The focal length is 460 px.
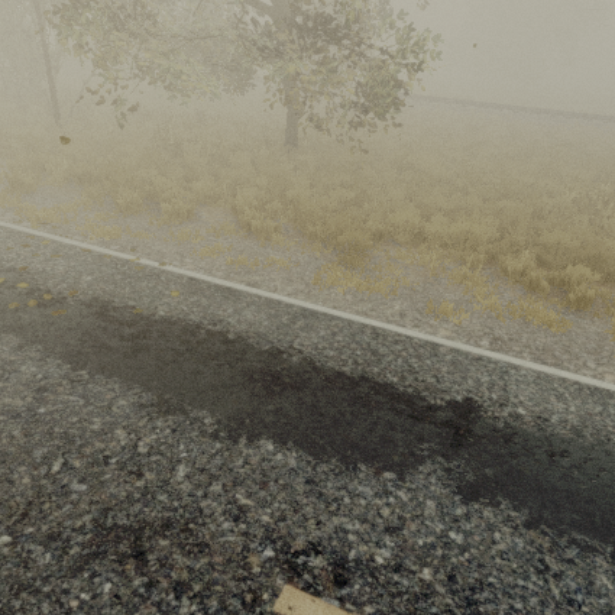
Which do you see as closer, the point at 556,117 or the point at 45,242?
the point at 45,242

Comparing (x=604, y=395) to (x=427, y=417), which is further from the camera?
(x=604, y=395)

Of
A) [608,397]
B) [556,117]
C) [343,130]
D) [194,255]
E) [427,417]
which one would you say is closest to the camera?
[427,417]

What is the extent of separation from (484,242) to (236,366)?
575cm

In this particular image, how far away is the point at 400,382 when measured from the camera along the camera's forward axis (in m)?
4.76

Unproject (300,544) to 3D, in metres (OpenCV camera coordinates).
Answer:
(-0.04, 1.61, 3.08)

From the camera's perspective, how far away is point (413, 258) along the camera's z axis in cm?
818

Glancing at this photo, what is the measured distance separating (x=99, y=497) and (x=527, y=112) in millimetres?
30454

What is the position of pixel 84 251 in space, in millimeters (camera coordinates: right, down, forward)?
(-3388, -847, 7307)

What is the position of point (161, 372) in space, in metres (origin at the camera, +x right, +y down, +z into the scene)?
(-1.44, 0.66, 4.67)

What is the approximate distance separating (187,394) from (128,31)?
1074cm

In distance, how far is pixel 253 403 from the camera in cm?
433

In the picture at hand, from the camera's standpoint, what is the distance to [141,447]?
3.79 m

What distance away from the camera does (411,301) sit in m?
6.83

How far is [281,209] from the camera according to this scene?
9.79 meters

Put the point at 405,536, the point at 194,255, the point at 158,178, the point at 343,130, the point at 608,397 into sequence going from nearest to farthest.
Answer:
1. the point at 405,536
2. the point at 608,397
3. the point at 194,255
4. the point at 158,178
5. the point at 343,130

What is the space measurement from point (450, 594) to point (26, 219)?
29.6ft

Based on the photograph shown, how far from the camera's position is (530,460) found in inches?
152

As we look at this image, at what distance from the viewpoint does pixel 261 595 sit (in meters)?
2.78

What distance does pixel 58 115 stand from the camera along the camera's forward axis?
608 inches

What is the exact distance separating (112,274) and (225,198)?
15.0ft

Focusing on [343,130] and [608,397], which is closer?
[608,397]
